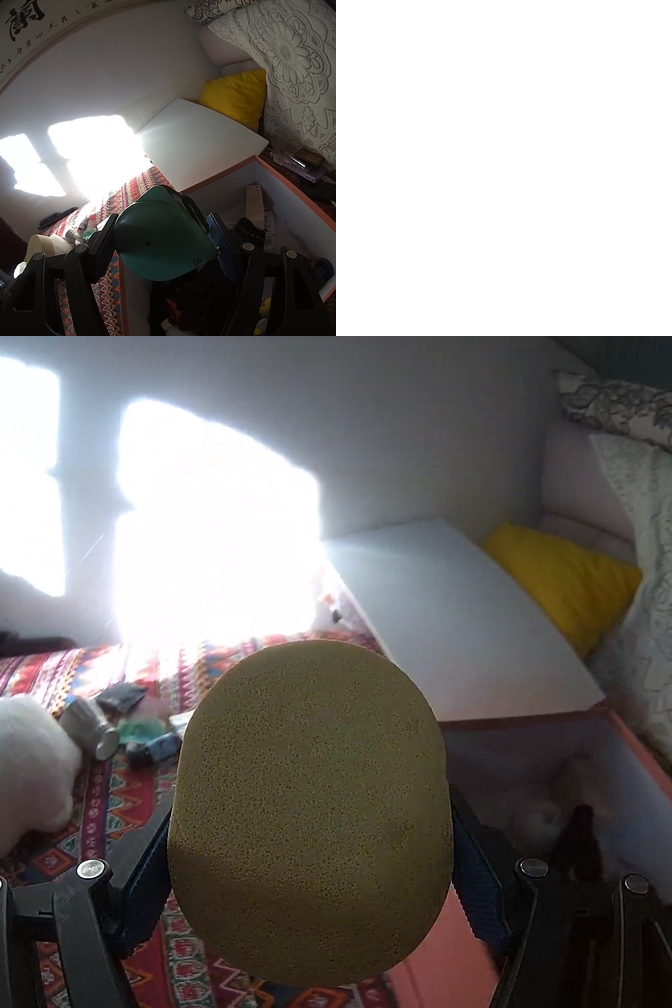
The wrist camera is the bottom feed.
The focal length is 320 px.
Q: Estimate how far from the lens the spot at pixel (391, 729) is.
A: It's 91 millimetres away.
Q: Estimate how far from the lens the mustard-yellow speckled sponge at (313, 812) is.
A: It's 80 millimetres away.
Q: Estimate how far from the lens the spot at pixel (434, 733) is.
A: It's 94 millimetres away.
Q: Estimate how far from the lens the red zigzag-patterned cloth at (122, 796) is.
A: It's 257 millimetres away.
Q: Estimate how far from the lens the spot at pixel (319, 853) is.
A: It's 77 millimetres away.
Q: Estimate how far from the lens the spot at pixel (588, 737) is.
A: It's 370 millimetres away.
